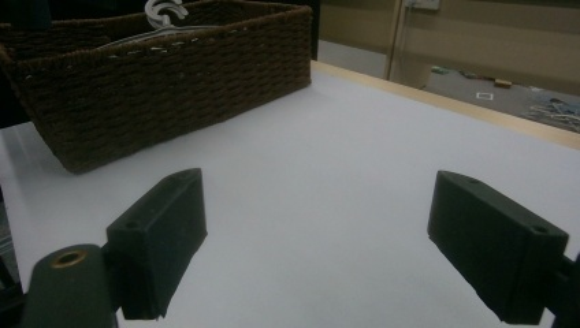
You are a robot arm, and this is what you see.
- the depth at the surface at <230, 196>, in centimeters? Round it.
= 30
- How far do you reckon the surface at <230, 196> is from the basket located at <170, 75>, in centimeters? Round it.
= 17
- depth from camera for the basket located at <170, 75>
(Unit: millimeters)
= 355
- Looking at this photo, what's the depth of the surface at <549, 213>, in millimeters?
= 264
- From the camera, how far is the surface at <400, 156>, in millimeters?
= 344
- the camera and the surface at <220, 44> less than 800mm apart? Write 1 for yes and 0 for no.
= 1
